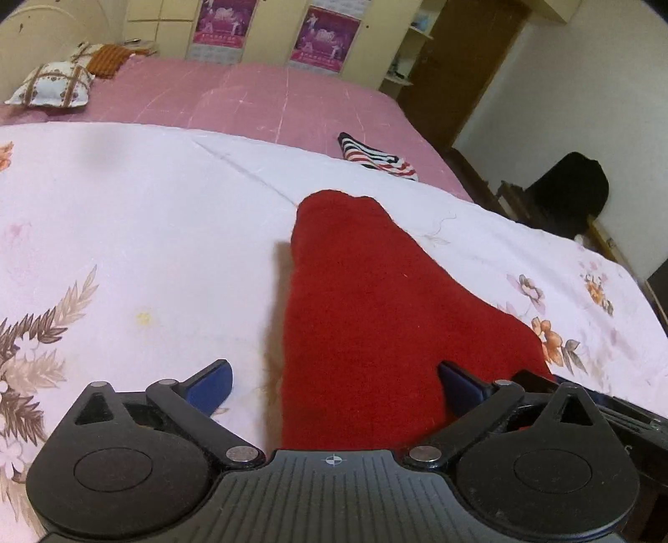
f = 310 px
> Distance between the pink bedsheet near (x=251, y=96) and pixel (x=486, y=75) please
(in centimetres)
approx. 274 cm
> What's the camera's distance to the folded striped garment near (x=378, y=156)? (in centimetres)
approx. 91 cm
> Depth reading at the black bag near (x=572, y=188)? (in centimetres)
approx. 166 cm
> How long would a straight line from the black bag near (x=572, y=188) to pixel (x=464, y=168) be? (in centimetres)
approx. 142 cm
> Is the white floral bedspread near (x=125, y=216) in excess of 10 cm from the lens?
yes
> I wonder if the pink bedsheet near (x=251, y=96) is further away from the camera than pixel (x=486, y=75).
no
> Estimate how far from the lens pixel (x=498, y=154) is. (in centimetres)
approx. 256 cm
